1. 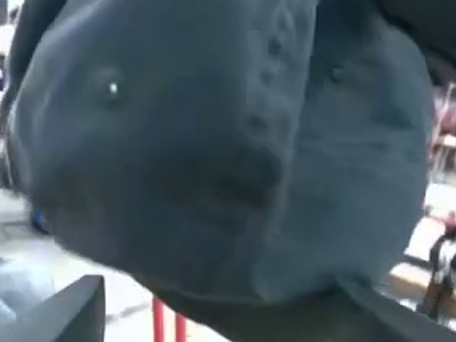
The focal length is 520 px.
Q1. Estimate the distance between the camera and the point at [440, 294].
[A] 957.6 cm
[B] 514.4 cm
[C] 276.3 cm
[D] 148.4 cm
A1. [D]

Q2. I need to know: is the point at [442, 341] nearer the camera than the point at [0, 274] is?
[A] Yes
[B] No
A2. [A]

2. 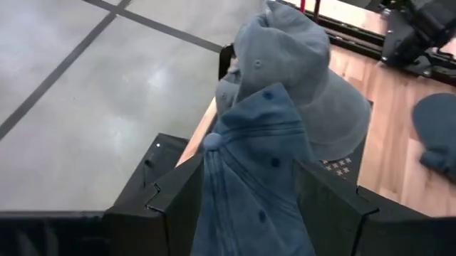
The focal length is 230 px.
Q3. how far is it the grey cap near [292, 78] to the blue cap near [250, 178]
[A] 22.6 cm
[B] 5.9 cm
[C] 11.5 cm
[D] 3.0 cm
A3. [C]

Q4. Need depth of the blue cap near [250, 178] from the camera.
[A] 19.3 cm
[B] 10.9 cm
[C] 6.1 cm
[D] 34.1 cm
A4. [A]

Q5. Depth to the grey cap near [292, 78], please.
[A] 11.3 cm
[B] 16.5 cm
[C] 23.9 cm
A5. [C]

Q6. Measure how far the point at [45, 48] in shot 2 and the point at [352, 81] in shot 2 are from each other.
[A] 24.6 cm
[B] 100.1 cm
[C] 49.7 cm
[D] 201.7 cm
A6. [D]

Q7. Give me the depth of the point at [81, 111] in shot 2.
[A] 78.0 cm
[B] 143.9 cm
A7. [B]

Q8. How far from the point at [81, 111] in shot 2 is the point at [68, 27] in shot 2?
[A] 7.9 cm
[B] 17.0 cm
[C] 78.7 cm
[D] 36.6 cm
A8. [C]

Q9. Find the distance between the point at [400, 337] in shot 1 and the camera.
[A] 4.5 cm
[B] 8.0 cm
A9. [B]

